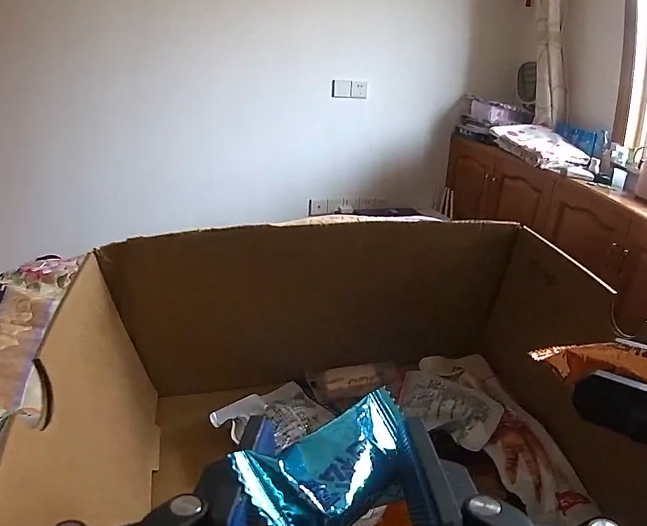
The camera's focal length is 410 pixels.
**Question:** Point to the blue foil packet, then give the depth in m.
**Answer:** (335, 477), 0.09 m

